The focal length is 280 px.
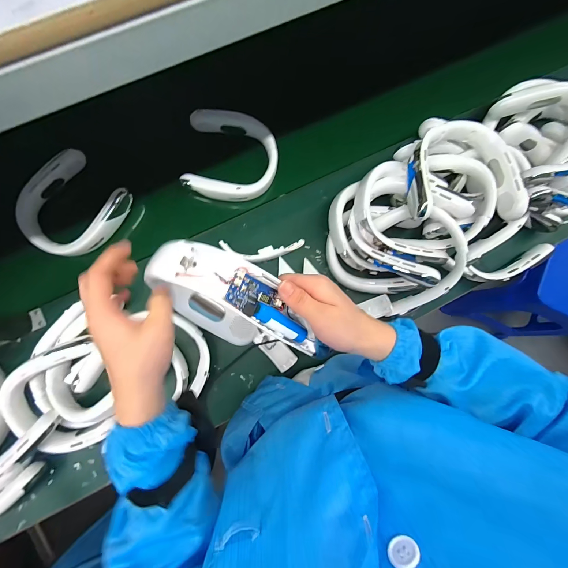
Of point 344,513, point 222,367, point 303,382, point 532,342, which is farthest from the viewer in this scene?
point 532,342

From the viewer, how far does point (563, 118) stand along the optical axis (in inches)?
26.60

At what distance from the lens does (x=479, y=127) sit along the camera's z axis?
0.54 metres

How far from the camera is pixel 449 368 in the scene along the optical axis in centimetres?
28.0

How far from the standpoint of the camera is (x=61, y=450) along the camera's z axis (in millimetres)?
530

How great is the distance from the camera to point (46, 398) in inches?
21.00

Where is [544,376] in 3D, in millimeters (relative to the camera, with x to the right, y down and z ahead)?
(241, 85, 259)

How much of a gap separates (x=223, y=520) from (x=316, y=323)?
20.0cm

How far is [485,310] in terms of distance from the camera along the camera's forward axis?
1.30 meters

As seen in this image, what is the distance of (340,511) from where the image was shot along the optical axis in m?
0.21

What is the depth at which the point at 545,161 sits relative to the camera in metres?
0.63

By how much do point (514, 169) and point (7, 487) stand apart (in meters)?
1.12

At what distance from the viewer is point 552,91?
585mm

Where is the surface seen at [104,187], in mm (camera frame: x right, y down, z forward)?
(-445, -239, 693)

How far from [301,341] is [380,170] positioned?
1.302ft

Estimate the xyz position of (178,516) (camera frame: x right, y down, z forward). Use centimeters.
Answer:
(-10.0, 22.1, 26.6)

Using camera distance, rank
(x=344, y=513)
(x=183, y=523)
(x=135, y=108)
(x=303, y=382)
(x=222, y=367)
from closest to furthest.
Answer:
1. (x=344, y=513)
2. (x=183, y=523)
3. (x=303, y=382)
4. (x=222, y=367)
5. (x=135, y=108)

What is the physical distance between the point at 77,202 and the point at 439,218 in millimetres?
806

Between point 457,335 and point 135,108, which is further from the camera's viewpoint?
point 135,108

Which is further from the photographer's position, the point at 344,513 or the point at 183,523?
the point at 183,523

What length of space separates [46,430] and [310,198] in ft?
2.26

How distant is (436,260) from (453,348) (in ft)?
1.16
